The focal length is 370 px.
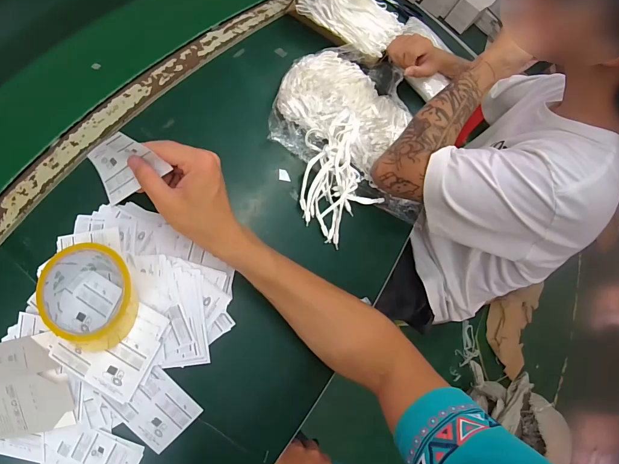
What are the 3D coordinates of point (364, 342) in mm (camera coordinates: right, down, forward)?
(62, 116, 383)

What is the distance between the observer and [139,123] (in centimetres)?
42.2

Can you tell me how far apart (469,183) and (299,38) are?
0.393 metres

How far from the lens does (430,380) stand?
386mm

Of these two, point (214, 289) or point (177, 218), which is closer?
point (177, 218)

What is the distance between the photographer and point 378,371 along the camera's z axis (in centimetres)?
39.0

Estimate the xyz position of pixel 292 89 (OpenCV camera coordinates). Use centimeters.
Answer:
(-1.8, -20.7, 51.1)

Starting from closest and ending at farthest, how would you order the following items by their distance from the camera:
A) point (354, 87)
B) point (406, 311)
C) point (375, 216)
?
1. point (375, 216)
2. point (354, 87)
3. point (406, 311)

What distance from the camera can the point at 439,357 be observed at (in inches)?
52.37

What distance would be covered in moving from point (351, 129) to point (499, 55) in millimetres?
257

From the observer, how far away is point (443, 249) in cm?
65.8

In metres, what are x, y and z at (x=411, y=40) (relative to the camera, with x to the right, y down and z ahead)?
(0.188, -0.331, 0.563)

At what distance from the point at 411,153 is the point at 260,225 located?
0.219 metres

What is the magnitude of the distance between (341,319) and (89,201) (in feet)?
1.007

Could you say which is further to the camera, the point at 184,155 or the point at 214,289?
the point at 214,289

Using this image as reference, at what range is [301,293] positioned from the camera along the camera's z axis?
376mm

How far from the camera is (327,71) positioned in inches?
21.56

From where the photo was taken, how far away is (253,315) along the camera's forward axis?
0.404 m

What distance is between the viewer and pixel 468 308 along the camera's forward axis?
0.677 metres

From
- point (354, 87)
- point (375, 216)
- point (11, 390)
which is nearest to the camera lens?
point (11, 390)

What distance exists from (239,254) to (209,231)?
0.128 feet

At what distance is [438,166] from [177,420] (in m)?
0.429

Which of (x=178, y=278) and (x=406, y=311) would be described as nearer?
(x=178, y=278)
